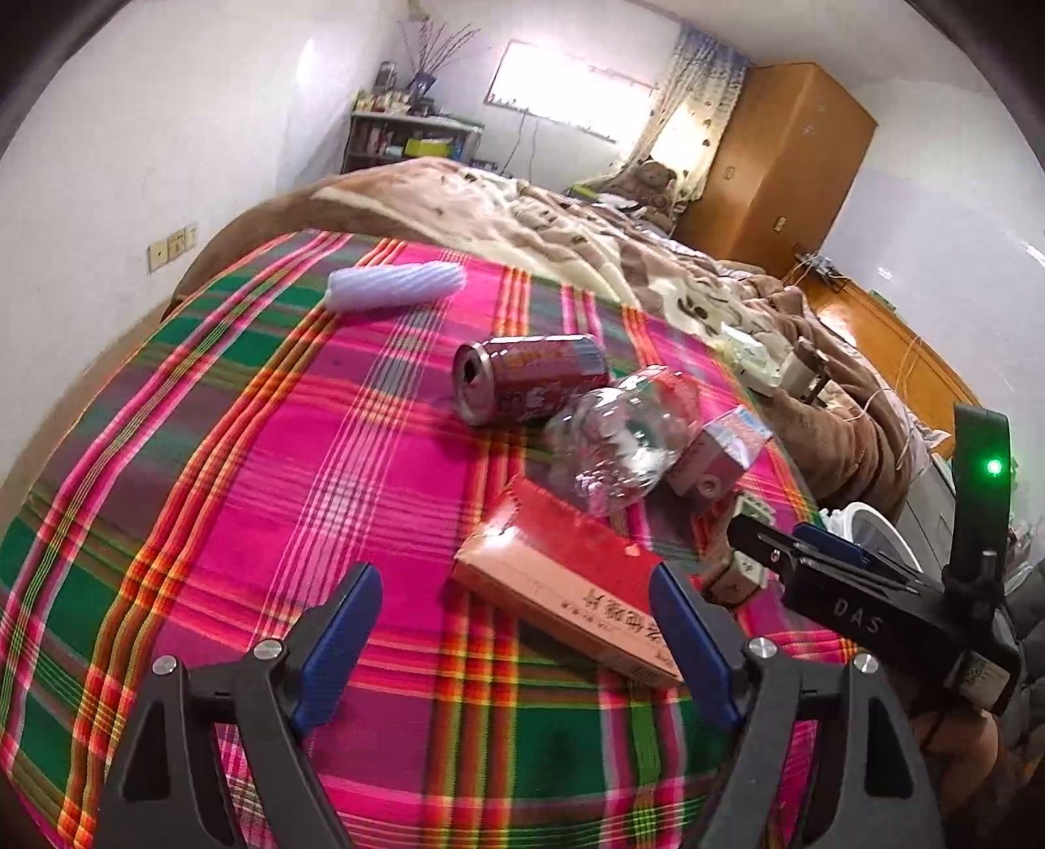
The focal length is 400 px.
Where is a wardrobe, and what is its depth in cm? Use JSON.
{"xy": [778, 164], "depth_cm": 129.6}
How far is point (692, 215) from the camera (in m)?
2.075
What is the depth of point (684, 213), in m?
2.175
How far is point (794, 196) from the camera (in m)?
1.396
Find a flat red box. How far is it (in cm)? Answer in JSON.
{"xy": [569, 582], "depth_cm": 15.6}
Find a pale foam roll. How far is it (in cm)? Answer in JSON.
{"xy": [396, 288], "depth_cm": 26.9}
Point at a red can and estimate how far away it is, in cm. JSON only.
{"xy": [530, 386], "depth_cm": 21.1}
